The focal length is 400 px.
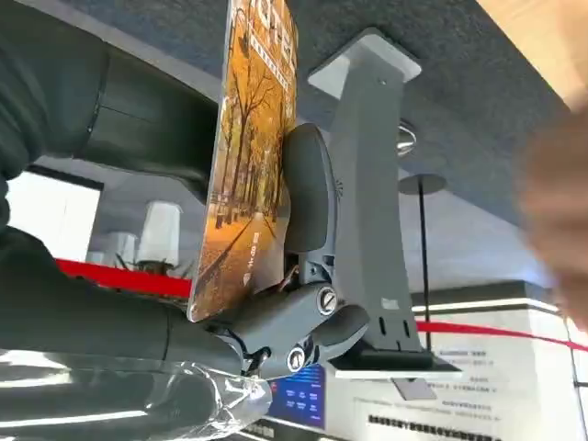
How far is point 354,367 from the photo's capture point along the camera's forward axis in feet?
2.98

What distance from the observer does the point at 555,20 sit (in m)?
0.32

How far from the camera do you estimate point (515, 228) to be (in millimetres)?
2971

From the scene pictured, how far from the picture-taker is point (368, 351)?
989mm

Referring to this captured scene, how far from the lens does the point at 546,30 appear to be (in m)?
0.33

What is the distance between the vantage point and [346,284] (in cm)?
113.2

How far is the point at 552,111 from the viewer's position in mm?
1643
